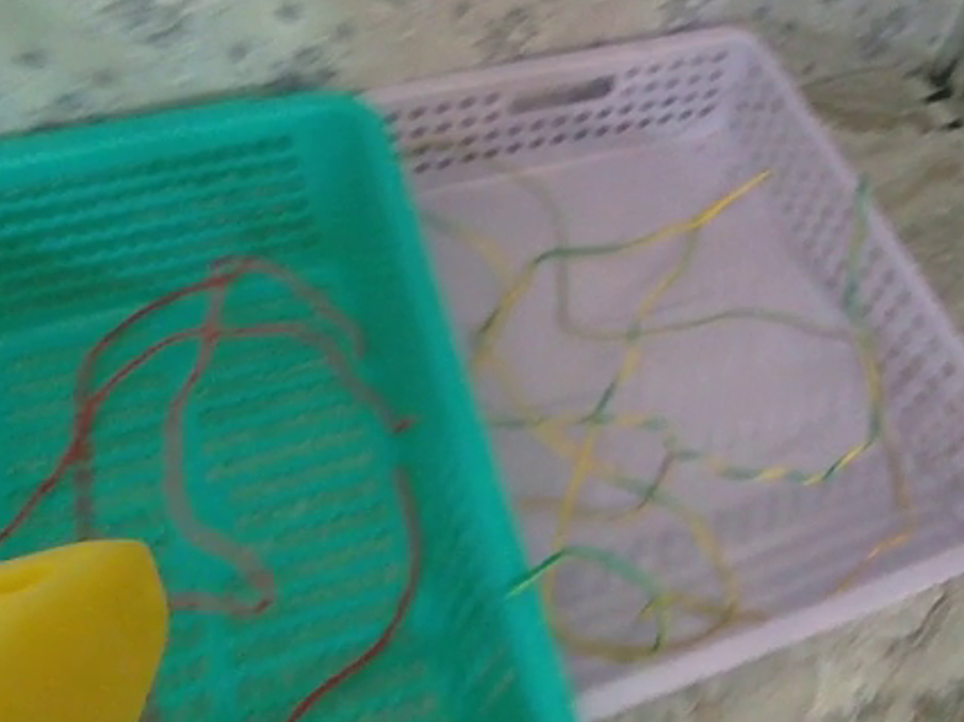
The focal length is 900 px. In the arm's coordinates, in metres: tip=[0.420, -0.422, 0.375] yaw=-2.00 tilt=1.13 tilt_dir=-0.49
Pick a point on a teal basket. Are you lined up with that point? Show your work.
Teal basket: at (381, 208)
Where the gripper would land if lowered vertically: below the image
Gap right in the image ≈ -0.078 m
Gap up in the image ≈ 0.258 m
Image right, in the arm's axes = (cos(yaw), sin(yaw)) = (cos(-2.00), sin(-2.00)) = (-0.416, -0.909)
Image up, in the arm's axes = (-sin(yaw), cos(yaw)) = (0.909, -0.416)
Move = gap right × image right + gap up × image up = -0.078 × (-0.416, -0.909) + 0.258 × (0.909, -0.416) = (0.267, -0.036) m
New position = tip + move = (0.420, -0.422) + (0.267, -0.036) = (0.687, -0.458) m
Distance to move = √(0.267² + (-0.036)²) = 0.269 m
Lined up (within 0.02 m)? 0.269 ≥ 0.02, so no
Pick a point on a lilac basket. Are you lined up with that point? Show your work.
Lilac basket: at (835, 609)
Where the gripper would land if lowered vertically: below the image
Gap right in the image ≈ 0.126 m
Gap up in the image ≈ 0.083 m
Image right, in the arm's axes = (cos(yaw), sin(yaw)) = (cos(-2.00), sin(-2.00)) = (-0.416, -0.909)
Image up, in the arm's axes = (-sin(yaw), cos(yaw)) = (0.909, -0.416)
Move = gap right × image right + gap up × image up = 0.126 × (-0.416, -0.909) + 0.083 × (0.909, -0.416) = (0.023, -0.149) m
New position = tip + move = (0.420, -0.422) + (0.023, -0.149) = (0.443, -0.571) m
Distance to move = √(0.023² + (-0.149)²) = 0.151 m
Lined up (within 0.02 m)? 0.151 ≥ 0.02, so no
